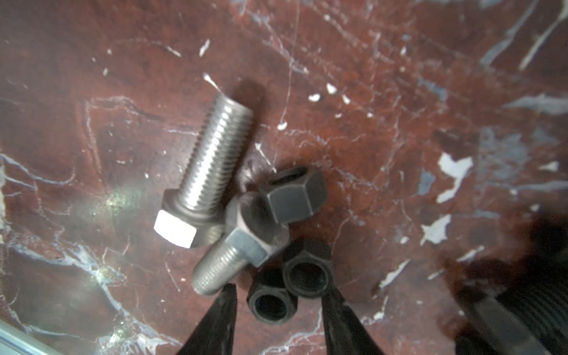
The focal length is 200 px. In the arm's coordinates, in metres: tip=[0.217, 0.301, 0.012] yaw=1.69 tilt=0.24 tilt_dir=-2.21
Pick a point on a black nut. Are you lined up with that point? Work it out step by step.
Black nut: pixel (270, 302)
Going straight down, the gripper lands at: (279, 291)
Error right in the picture ~ -0.003 m
Error up in the picture ~ -0.003 m
Picture right, in the arm's axes = (cos(yaw), sin(yaw)) = (cos(1.69), sin(1.69)) = (-0.119, 0.993)
Picture up, in the arm's axes = (-sin(yaw), cos(yaw)) = (-0.993, -0.119)
Move = error right * picture right + error up * picture up = -0.003 * (-0.119, 0.993) + (-0.003) * (-0.993, -0.119) = (0.003, -0.003) m
Target = tip + move = (0.217, 0.301) + (0.003, -0.003) = (0.220, 0.298) m
Length of the move = sqrt(0.003**2 + (-0.003)**2) = 0.004 m
Lined up (within 0.02 m)? 0.004 < 0.02, so yes
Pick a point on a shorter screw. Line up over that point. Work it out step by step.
Shorter screw: pixel (221, 267)
Going straight down, the gripper lands at: (279, 291)
Error right in the picture ~ -0.018 m
Error up in the picture ~ 0.025 m
Picture right, in the arm's axes = (cos(yaw), sin(yaw)) = (cos(1.69), sin(1.69)) = (-0.119, 0.993)
Picture up, in the arm's axes = (-sin(yaw), cos(yaw)) = (-0.993, -0.119)
Move = error right * picture right + error up * picture up = -0.018 * (-0.119, 0.993) + 0.025 * (-0.993, -0.119) = (-0.023, -0.021) m
Target = tip + move = (0.217, 0.301) + (-0.023, -0.021) = (0.194, 0.280) m
Length of the move = sqrt((-0.023)**2 + (-0.021)**2) = 0.031 m
Already lined up (within 0.02 m)? 0.031 >= 0.02, so no
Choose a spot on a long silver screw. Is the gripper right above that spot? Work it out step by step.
Long silver screw: pixel (215, 154)
Going straight down, the gripper lands at: (279, 291)
Error right in the picture ~ -0.020 m
Error up in the picture ~ 0.064 m
Picture right, in the arm's axes = (cos(yaw), sin(yaw)) = (cos(1.69), sin(1.69)) = (-0.119, 0.993)
Picture up, in the arm's axes = (-sin(yaw), cos(yaw)) = (-0.993, -0.119)
Move = error right * picture right + error up * picture up = -0.020 * (-0.119, 0.993) + 0.064 * (-0.993, -0.119) = (-0.061, -0.027) m
Target = tip + move = (0.217, 0.301) + (-0.061, -0.027) = (0.156, 0.274) m
Length of the move = sqrt((-0.061)**2 + (-0.027)**2) = 0.067 m
Lined up (within 0.02 m)? 0.067 >= 0.02, so no
